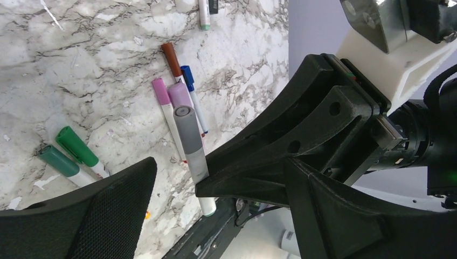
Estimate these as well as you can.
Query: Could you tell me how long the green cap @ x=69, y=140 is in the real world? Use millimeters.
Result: Approximately 40 mm
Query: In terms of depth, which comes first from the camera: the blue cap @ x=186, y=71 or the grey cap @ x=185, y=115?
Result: The grey cap
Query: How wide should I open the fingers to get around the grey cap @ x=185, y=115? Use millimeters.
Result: Approximately 12 mm
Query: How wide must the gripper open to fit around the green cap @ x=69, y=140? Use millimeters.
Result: Approximately 15 mm
